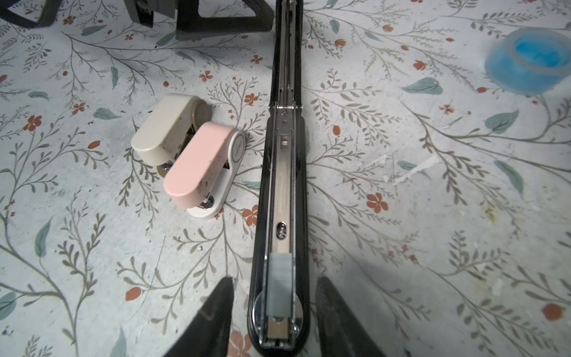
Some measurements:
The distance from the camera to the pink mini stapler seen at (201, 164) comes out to 124 millimetres.
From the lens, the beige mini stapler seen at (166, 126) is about 138 millimetres away.
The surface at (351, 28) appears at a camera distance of 215 millimetres.
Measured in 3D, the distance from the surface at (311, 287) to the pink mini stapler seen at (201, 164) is 100 millimetres.
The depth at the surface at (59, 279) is 141 millimetres.
